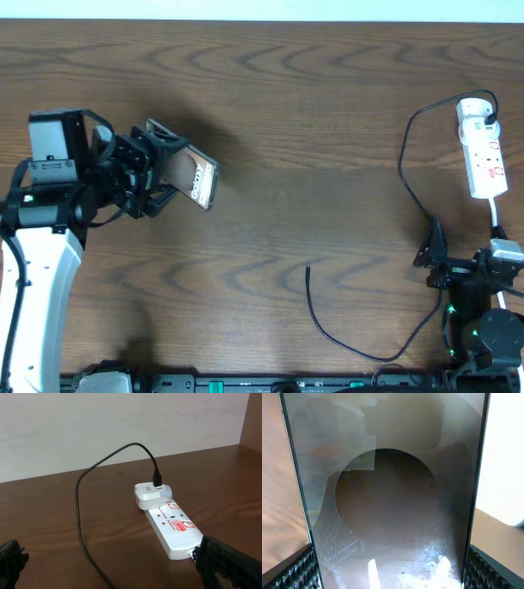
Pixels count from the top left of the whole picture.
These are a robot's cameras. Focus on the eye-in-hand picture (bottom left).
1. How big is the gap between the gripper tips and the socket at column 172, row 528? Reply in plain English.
From the fingertips, the distance to the socket at column 172, row 528 comes to 23.1 centimeters.
